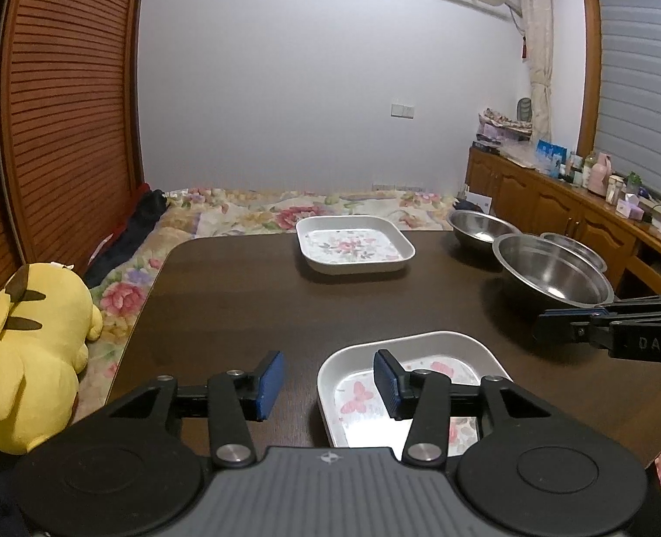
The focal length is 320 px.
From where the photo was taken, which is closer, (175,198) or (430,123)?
(175,198)

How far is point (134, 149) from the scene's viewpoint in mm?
1043

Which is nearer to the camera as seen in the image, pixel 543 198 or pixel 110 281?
pixel 110 281

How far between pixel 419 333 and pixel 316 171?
198.0cm

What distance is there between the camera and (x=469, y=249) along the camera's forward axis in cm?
47.1

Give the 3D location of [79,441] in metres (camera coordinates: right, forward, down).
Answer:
(-0.058, 0.050, 0.038)

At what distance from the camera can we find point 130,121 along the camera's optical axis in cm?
97.9

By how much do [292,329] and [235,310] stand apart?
6.7cm

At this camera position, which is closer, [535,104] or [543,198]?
[543,198]

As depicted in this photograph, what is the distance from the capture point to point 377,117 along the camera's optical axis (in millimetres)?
2014

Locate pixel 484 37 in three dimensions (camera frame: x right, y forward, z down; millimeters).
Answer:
(1115, 1747, -1721)

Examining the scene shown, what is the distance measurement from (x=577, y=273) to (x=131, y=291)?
34.94 inches

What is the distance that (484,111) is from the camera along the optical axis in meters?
2.022

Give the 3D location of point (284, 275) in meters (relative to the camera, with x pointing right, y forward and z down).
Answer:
(-0.054, 0.386, 0.009)

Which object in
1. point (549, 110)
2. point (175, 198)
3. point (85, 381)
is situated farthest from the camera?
point (549, 110)

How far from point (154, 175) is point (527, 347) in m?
2.288

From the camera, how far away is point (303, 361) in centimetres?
26.9

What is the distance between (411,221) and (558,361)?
41.77 inches

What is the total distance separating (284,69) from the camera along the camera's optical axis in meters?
1.766

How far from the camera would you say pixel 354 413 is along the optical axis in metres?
0.213

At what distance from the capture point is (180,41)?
1.528 m

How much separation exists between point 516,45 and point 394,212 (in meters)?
1.933

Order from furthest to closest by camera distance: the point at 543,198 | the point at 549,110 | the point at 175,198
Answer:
the point at 549,110 → the point at 543,198 → the point at 175,198
